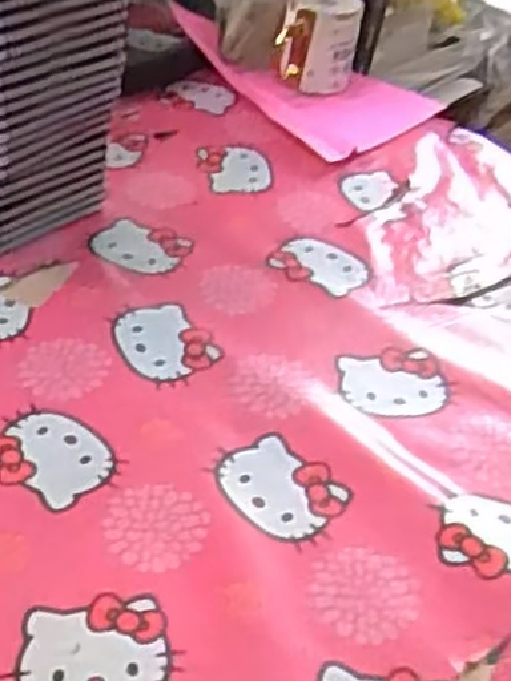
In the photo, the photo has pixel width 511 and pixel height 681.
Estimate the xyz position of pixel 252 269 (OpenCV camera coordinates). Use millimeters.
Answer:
(-4, -60, 840)

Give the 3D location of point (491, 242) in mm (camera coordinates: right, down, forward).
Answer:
(207, -88, 914)

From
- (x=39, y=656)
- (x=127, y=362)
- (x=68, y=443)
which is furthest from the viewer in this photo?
(x=127, y=362)

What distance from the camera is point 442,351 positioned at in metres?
0.793

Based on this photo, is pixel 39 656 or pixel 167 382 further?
pixel 167 382

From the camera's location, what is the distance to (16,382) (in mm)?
696

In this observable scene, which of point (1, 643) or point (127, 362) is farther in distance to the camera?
point (127, 362)

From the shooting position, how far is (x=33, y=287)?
776mm

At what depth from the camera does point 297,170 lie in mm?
967

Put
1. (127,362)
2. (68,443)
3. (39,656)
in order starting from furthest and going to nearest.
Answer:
(127,362)
(68,443)
(39,656)

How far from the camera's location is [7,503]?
2.029 feet

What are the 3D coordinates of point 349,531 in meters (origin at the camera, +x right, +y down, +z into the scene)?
(0.057, 0.119, 0.644)

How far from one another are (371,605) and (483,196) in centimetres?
50.0

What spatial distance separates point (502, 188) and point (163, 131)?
1.098ft

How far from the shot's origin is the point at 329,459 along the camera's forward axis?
688mm

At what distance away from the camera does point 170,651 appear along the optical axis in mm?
558

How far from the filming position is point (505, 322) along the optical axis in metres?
0.831

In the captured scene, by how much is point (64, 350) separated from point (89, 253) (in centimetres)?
12.1

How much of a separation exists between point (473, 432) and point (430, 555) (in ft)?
0.411

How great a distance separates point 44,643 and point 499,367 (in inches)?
15.98

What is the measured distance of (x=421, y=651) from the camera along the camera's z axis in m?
0.587

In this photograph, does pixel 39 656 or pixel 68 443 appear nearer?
pixel 39 656

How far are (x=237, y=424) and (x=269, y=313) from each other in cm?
13.1
